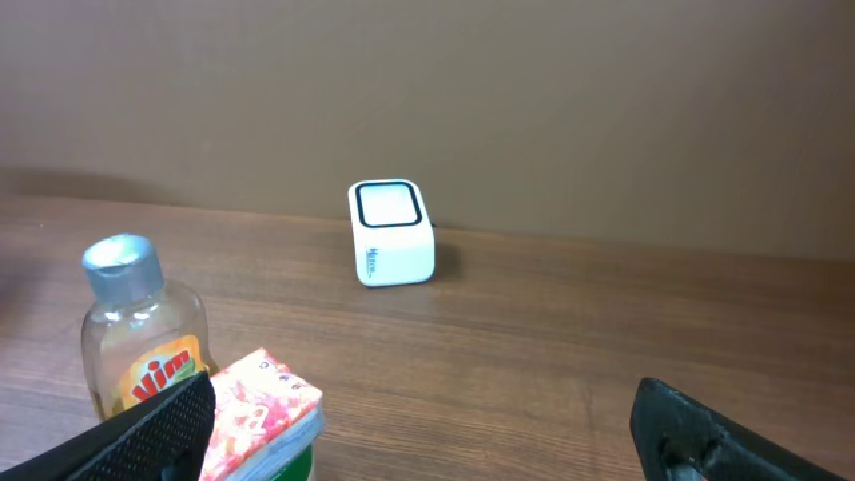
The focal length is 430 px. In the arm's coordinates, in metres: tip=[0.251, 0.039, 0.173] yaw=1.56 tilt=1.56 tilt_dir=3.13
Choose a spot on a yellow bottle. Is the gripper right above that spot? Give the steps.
Yellow bottle: pixel (143, 342)
Going straight down, the gripper lands: below the picture
Gap right in the picture: about -0.140 m
Gap up in the picture: about 0.102 m
Picture right, in the arm's axes = (cos(yaw), sin(yaw)) = (cos(1.56), sin(1.56)) = (0.011, 1.000)
Picture up, in the arm's axes = (-sin(yaw), cos(yaw)) = (-1.000, 0.011)
Move = gap right * picture right + gap up * picture up = -0.140 * (0.011, 1.000) + 0.102 * (-1.000, 0.011) = (-0.104, -0.139) m
New position = tip + move = (0.251, 0.039) + (-0.104, -0.139) = (0.147, -0.100) m
Length of the move = sqrt((-0.104)^2 + (-0.139)^2) = 0.174 m
Lined up (within 0.02 m)? 0.174 >= 0.02, so no
